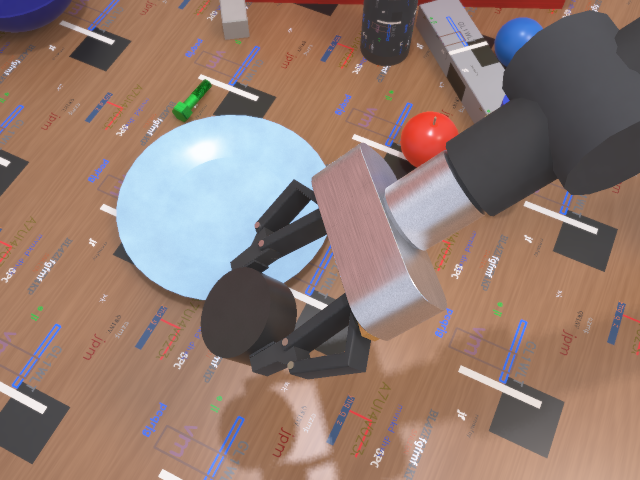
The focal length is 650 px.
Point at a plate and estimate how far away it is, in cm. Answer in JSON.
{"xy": [211, 199], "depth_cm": 67.0}
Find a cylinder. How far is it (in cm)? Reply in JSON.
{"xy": [246, 314], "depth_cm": 40.5}
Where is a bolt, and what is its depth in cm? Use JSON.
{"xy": [191, 101], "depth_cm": 71.8}
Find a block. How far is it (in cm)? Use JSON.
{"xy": [234, 19], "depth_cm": 75.7}
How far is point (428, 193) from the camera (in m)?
0.347
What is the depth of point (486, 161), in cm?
33.1
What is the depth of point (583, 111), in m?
0.302
